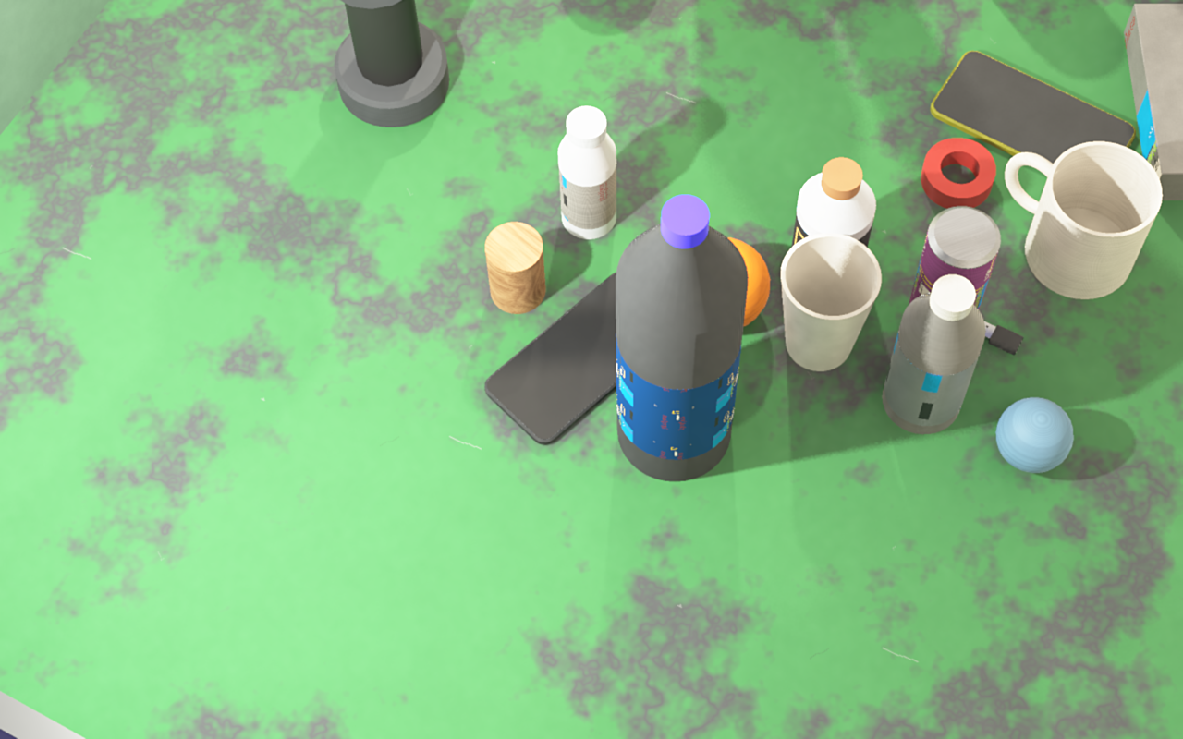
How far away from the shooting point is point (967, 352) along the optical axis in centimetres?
138.1

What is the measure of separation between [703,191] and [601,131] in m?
0.16

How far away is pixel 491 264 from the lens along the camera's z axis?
4.879 feet

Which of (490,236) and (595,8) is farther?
(595,8)

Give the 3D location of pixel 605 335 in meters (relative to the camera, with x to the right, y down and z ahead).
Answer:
(0.011, -0.027, 1.519)

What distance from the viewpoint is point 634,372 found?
133.9 cm

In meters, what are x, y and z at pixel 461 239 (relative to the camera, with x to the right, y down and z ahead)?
(-0.106, -0.106, 1.572)

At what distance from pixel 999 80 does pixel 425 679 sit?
0.70 meters

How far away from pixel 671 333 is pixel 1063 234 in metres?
0.38

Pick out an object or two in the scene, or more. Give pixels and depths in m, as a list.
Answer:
- ball (1034,435): 1.424 m

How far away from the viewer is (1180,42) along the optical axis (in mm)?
1603

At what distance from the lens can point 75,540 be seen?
4.772ft

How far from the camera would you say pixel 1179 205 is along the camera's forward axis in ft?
5.17

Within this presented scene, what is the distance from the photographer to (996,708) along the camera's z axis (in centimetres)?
138.3

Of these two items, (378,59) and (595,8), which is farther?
(595,8)

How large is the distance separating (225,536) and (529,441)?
24.1 centimetres

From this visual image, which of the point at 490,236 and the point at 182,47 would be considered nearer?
the point at 490,236

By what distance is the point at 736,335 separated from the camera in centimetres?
130.5
